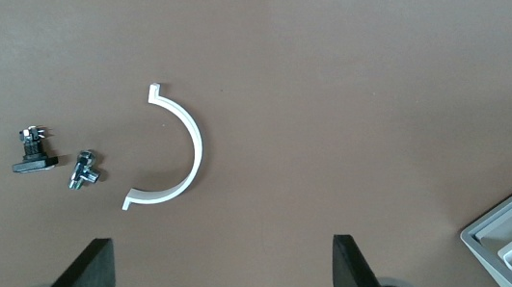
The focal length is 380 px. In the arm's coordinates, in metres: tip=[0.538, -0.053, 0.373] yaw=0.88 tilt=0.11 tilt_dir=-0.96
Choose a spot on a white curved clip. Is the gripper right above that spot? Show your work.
White curved clip: at (198, 148)
Where the gripper would land: (249, 97)
Gap right in the image: about -0.075 m
Gap up in the image: about -0.072 m
Image right, in the arm's axes = (cos(yaw), sin(yaw)) = (cos(0.88), sin(0.88)) = (0.637, 0.771)
Image up, in the arm's axes = (-sin(yaw), cos(yaw)) = (-0.771, 0.637)
Move = gap right * image right + gap up * image up = -0.075 * (0.637, 0.771) + (-0.072) * (-0.771, 0.637) = (0.008, -0.104) m
Target = tip + move = (0.538, -0.053) + (0.008, -0.104) = (0.546, -0.157) m
Distance to move = sqrt(0.008^2 + (-0.104)^2) = 0.104 m
Lined up (within 0.02 m)? 0.104 >= 0.02, so no
